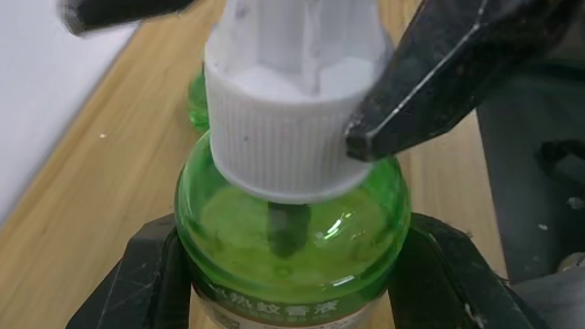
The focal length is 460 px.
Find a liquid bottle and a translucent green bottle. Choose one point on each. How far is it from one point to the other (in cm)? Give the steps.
Liquid bottle: pixel (292, 228), depth ≈ 6.7 cm
Translucent green bottle: pixel (298, 296), depth ≈ 7.1 cm
Offset in the image plane ≈ 1.1 cm
Depth offset = 7.1 − 6.7 = 0.4 cm
Straight-line distance = √(offset in the image plane² + depth offset²) = √(1.1² + 0.4²) = 1.2 cm
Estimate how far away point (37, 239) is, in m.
0.251
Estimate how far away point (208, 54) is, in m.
0.060
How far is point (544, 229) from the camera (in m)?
0.880
